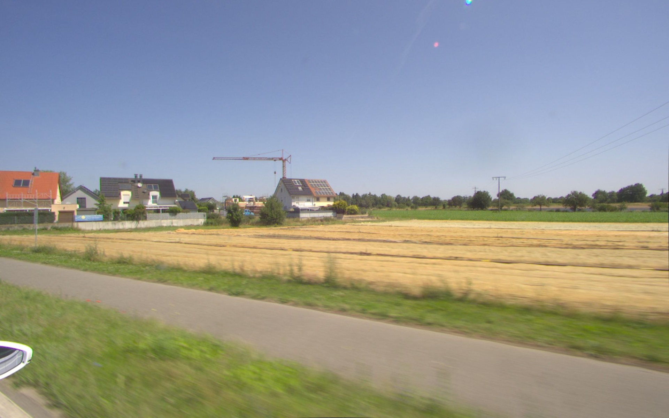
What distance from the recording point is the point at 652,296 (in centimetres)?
829

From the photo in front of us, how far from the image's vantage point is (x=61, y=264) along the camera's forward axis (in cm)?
1358

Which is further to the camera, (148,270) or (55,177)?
(55,177)

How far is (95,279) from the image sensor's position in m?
10.3

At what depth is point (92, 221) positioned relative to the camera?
61.1m

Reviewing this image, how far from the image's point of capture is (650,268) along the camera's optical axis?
44.5 ft

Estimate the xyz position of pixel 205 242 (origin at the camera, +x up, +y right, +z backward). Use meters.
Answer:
(-2.21, -10.91, -28.70)

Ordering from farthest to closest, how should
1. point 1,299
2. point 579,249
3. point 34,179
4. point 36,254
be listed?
point 34,179 → point 579,249 → point 36,254 → point 1,299

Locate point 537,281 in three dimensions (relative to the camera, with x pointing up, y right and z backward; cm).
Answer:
(-184, 579, -981)

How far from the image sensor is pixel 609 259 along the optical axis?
15977 mm

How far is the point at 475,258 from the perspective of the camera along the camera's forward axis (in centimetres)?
1714

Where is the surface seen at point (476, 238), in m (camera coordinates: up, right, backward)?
(-2.08, 13.11, -31.64)

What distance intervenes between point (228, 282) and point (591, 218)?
84.5 metres

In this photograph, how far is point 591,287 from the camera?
913 cm

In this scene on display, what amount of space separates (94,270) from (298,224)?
5973 centimetres

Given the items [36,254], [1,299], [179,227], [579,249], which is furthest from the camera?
[179,227]

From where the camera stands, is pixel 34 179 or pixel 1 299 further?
pixel 34 179

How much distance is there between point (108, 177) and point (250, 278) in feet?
270

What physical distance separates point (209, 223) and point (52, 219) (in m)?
25.6

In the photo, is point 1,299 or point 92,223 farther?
point 92,223

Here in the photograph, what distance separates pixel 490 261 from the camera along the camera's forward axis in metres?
16.7

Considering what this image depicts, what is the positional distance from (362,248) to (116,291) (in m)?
16.2

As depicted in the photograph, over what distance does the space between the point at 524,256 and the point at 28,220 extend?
72.2m
